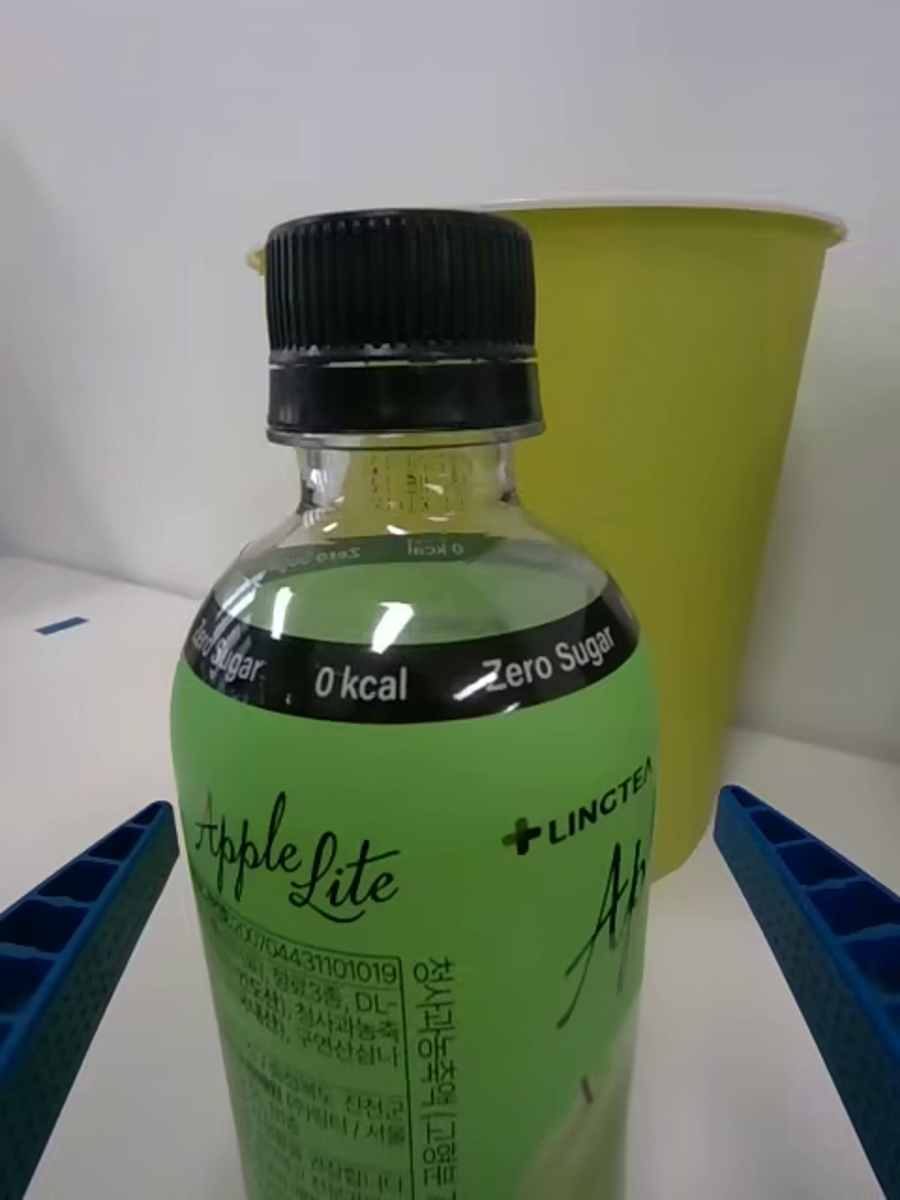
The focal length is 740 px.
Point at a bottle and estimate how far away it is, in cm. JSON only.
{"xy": [417, 780], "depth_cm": 7.0}
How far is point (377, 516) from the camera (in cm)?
8.2
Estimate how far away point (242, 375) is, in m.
0.529
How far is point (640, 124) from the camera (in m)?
0.329
